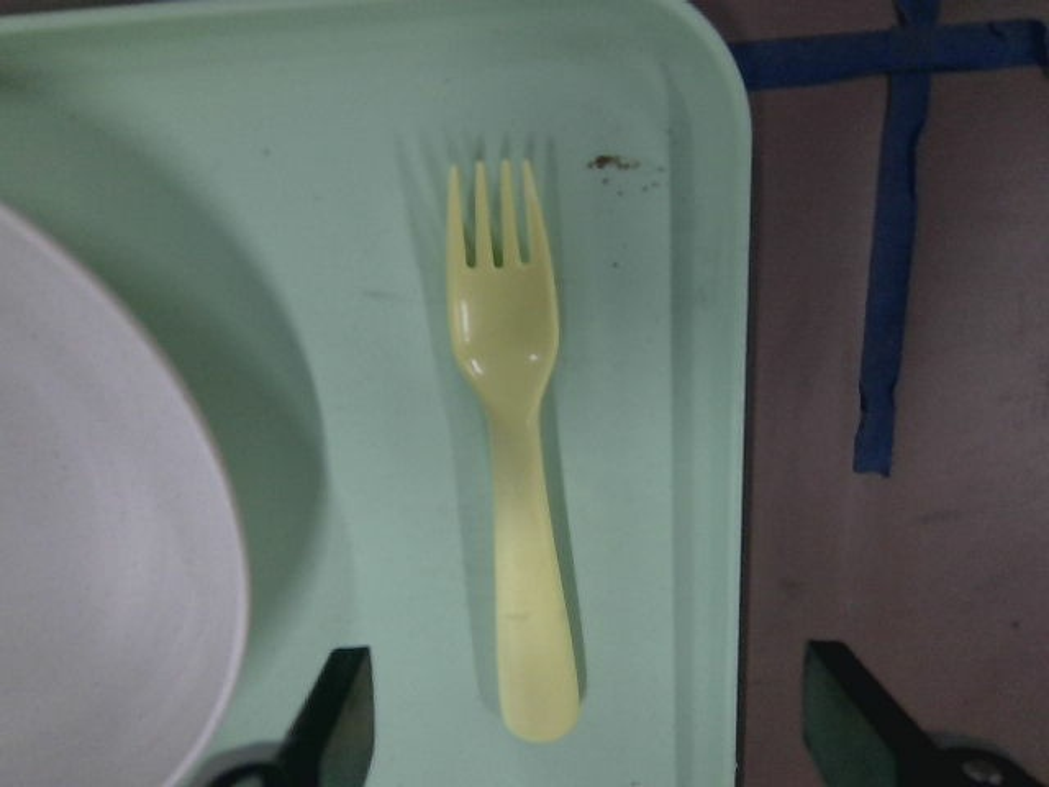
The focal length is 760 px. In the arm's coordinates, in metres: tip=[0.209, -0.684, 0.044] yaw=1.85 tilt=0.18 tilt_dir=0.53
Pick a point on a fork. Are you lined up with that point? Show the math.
Fork: at (500, 299)
Spot straight below the gripper: (565, 564)
Gap right in the image ≈ -0.015 m
Gap up in the image ≈ 0.073 m
Image right, in the arm's axes = (cos(yaw), sin(yaw)) = (cos(1.85), sin(1.85)) = (-0.276, 0.961)
Image up, in the arm's axes = (-sin(yaw), cos(yaw)) = (-0.961, -0.276)
Move = gap right × image right + gap up × image up = -0.015 × (-0.276, 0.961) + 0.073 × (-0.961, -0.276) = (-0.066, -0.035) m
Target = tip + move = (0.209, -0.684) + (-0.066, -0.035) = (0.143, -0.719) m
Length of the move = √((-0.066)² + (-0.035)²) = 0.075 m
Lined up (within 0.02 m)? 0.075 ≥ 0.02, so no
